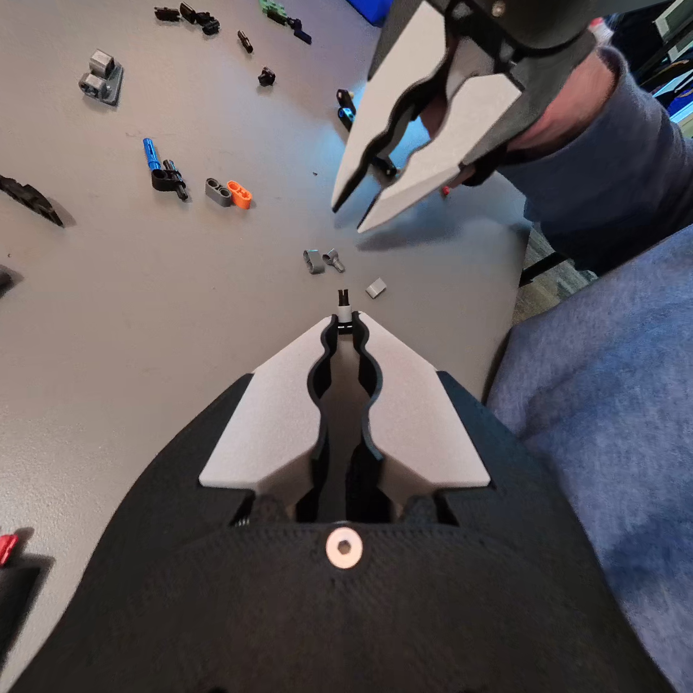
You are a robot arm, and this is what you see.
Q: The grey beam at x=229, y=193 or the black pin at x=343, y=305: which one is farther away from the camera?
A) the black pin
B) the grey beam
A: B)
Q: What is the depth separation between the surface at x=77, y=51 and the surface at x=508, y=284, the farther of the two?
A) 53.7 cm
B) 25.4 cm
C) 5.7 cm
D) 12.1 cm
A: D)
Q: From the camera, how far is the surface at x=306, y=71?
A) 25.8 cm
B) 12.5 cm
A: A)
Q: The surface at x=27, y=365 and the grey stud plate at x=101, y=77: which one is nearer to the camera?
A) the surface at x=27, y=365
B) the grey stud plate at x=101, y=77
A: A)
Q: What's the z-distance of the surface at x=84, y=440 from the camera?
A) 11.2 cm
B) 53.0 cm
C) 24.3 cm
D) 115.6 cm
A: A)
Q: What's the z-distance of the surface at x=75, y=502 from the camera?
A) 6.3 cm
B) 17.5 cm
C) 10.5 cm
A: C)
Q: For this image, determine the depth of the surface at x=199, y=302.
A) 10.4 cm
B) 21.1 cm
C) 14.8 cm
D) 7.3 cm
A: C)
